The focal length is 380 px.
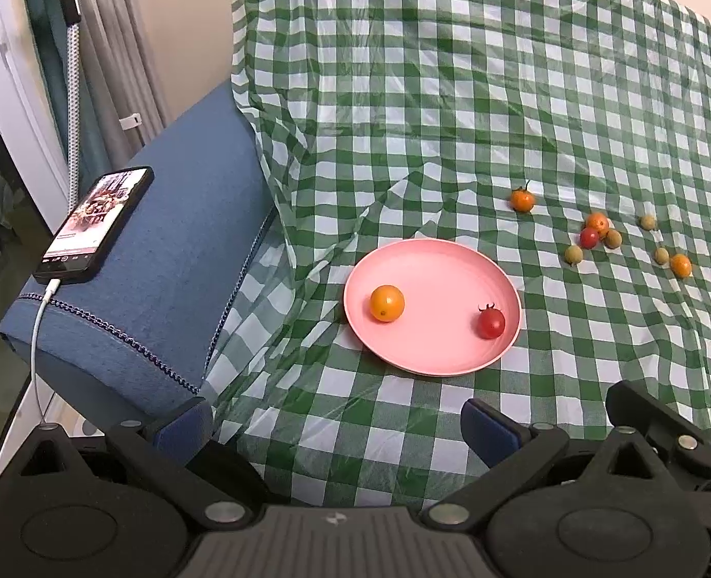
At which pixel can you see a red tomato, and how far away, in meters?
[490, 323], 0.387 meters

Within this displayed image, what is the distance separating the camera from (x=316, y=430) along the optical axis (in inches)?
13.16

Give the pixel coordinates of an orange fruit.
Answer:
[387,302]

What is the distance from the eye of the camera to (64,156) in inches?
27.50

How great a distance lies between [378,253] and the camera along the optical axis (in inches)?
18.20

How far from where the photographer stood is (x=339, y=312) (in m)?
0.42

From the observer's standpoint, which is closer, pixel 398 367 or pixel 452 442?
pixel 452 442

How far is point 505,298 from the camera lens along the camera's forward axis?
0.42 metres

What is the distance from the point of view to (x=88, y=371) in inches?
8.70

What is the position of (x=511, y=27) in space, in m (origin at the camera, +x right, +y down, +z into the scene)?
(0.294, -0.487, 0.540)

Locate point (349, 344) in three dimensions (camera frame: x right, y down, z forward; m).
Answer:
(-0.006, 0.058, 0.397)

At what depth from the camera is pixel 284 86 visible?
1.872ft

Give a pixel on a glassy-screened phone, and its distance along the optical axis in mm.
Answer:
(98, 223), 288 mm

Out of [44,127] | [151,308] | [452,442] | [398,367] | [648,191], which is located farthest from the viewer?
[44,127]

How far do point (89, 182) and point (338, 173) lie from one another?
591 millimetres

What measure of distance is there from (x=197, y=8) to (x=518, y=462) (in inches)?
42.52

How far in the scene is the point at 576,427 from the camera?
0.31m

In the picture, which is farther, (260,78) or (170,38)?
(170,38)

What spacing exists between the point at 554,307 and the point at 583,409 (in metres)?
0.14

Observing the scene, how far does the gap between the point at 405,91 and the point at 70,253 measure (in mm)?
575

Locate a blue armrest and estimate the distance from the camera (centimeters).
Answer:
[185, 254], 32.5 centimeters
